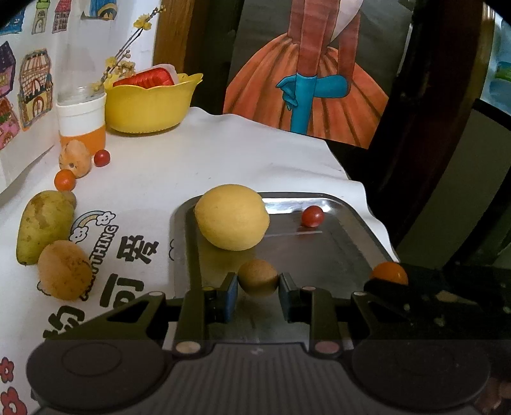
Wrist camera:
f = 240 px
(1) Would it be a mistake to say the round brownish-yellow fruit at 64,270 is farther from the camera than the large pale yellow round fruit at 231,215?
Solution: yes
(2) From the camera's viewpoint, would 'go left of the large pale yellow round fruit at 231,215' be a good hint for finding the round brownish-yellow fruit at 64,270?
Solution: yes
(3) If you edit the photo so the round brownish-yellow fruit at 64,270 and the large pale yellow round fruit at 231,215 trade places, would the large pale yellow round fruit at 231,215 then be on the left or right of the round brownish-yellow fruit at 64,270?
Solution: left
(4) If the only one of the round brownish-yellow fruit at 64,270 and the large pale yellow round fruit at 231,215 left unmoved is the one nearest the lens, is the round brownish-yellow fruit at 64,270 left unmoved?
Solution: yes
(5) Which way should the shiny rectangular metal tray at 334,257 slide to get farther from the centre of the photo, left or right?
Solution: right
